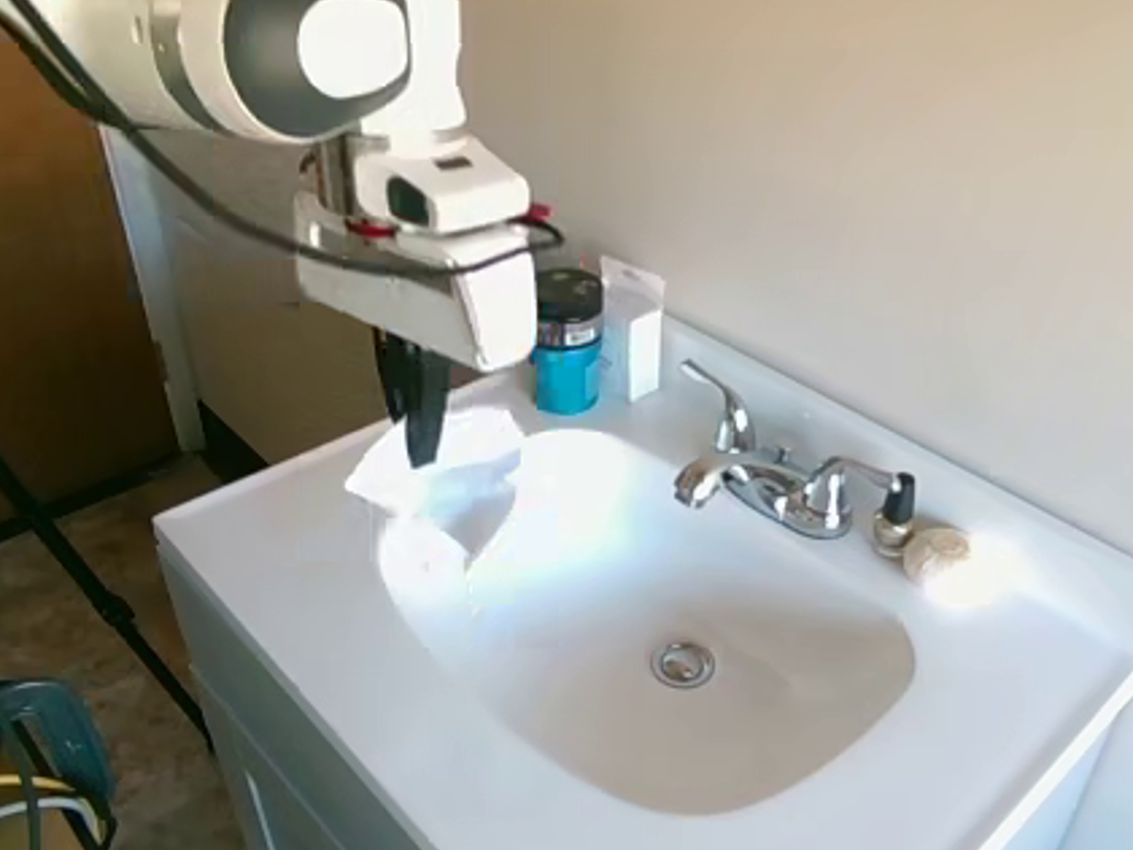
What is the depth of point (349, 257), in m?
0.65
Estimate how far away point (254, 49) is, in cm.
45.7
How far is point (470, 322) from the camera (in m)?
0.57
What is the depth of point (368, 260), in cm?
63.4
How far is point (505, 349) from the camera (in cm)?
57.8
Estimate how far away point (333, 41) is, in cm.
47.8
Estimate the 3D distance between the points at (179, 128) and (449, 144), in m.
0.14
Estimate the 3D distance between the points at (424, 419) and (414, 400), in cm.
1.4
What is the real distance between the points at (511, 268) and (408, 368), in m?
0.12
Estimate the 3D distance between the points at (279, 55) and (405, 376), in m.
0.23
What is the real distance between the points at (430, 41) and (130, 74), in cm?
14.6
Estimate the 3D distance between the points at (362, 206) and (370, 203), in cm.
0.7
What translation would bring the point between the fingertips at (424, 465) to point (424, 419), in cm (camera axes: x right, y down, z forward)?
0.6, -3.0, -3.1
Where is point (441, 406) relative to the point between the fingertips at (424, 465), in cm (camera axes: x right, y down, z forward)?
1.6, -3.9, -2.6
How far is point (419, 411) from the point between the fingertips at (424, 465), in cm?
5.1
